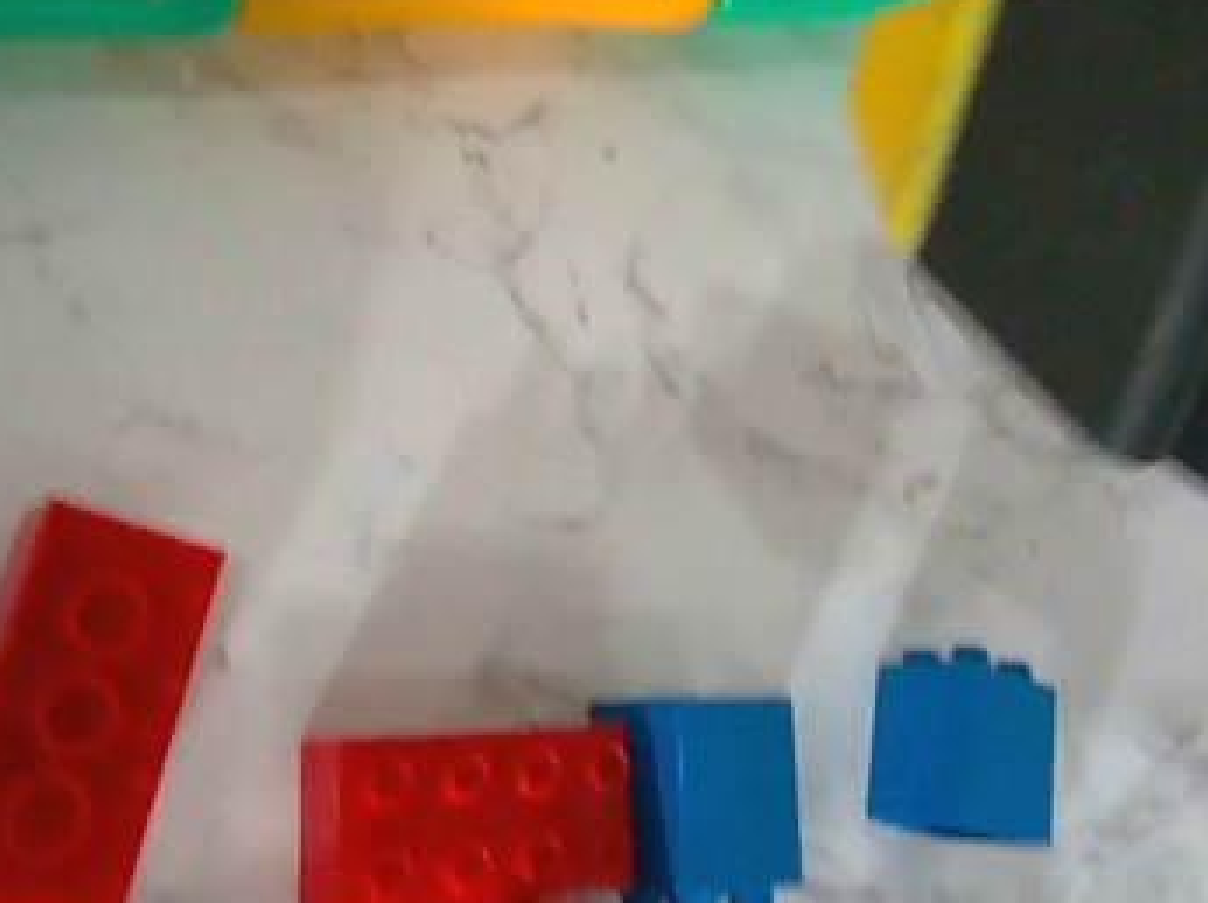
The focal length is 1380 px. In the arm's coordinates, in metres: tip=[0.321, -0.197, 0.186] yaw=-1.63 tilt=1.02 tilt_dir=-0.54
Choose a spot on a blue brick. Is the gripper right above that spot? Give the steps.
Blue brick: pixel (702, 799)
Spot straight below the gripper: (17, 755)
Offset right in the picture: about 0.128 m
Offset up in the picture: about -0.004 m
Picture right, in the arm's axes = (cos(yaw), sin(yaw)) = (cos(-1.63), sin(-1.63)) = (-0.059, -0.998)
Picture up, in the arm's axes = (-sin(yaw), cos(yaw)) = (0.998, -0.059)
Move = offset right * picture right + offset up * picture up = 0.128 * (-0.059, -0.998) + (-0.004) * (0.998, -0.059) = (-0.012, -0.128) m
New position = tip + move = (0.321, -0.197) + (-0.012, -0.128) = (0.309, -0.325) m
Length of the move = sqrt((-0.012)^2 + (-0.128)^2) = 0.129 m
Lined up (within 0.02 m)? 0.129 >= 0.02, so no
